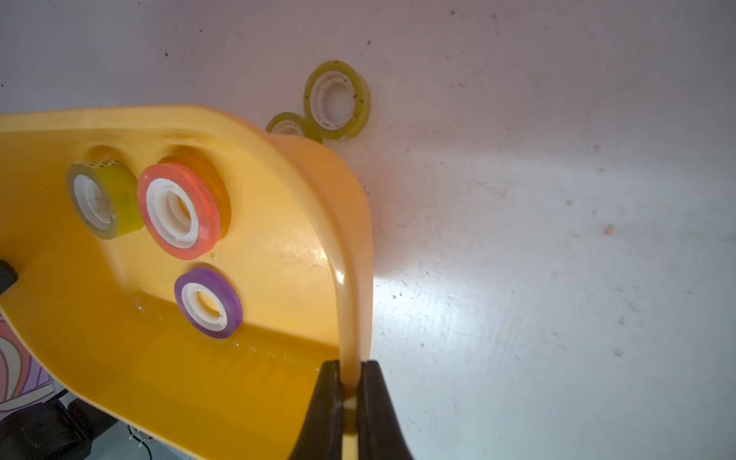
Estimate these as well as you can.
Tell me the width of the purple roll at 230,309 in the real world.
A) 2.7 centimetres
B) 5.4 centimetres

B

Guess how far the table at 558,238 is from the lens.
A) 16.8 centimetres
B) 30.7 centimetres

A

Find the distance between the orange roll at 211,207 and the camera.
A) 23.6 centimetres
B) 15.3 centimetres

B

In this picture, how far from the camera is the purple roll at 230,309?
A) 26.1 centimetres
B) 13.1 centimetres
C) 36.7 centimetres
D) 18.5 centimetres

D

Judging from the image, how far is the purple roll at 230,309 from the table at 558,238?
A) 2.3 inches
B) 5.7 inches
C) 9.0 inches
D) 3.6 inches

C

